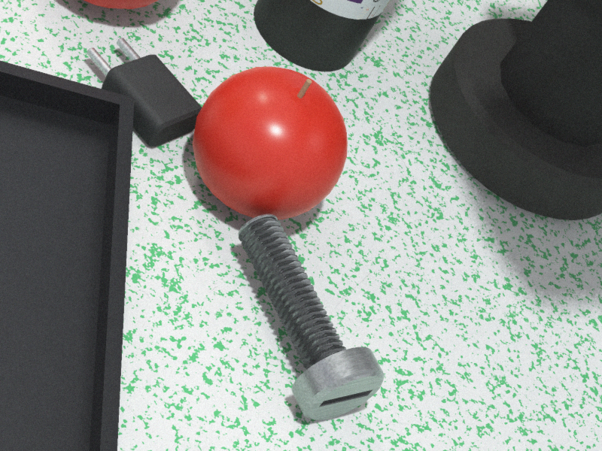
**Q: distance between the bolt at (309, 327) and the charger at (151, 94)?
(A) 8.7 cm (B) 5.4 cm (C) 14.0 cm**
(C)

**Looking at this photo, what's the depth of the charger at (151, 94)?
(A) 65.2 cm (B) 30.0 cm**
(A)

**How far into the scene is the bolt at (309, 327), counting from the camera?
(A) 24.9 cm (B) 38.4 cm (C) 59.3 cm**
(C)

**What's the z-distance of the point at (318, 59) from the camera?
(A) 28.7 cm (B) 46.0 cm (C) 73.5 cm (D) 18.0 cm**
(C)

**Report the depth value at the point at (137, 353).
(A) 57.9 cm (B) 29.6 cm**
(A)

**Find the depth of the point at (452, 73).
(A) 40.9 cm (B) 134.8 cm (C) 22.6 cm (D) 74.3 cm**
(D)

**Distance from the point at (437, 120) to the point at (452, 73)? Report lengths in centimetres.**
2.7 cm

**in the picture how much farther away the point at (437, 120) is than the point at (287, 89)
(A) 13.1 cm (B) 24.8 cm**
(A)

